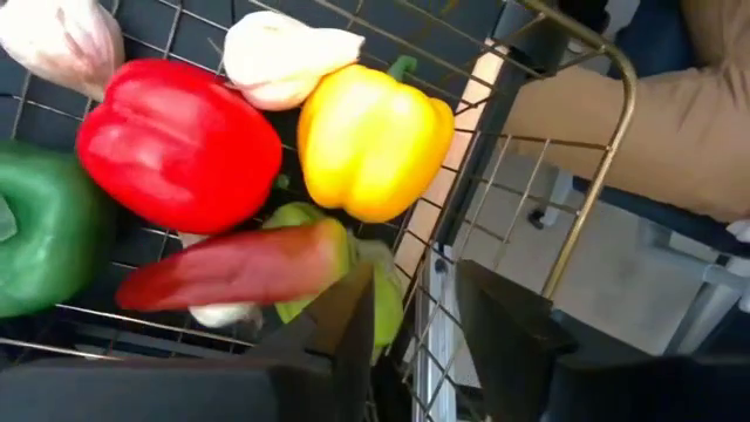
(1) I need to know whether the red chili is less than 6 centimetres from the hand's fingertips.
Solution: no
